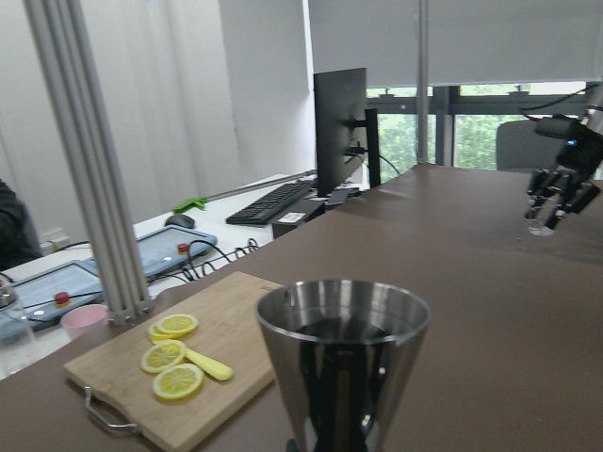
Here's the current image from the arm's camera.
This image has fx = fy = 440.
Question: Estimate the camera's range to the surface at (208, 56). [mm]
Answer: about 2532 mm

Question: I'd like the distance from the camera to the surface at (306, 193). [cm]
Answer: about 161.1 cm

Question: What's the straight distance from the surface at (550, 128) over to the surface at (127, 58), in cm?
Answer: about 243.8 cm

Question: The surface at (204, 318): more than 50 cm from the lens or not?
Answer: yes

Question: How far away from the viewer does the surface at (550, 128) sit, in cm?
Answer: about 82.2 cm

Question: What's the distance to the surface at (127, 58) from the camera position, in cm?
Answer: about 257.2 cm

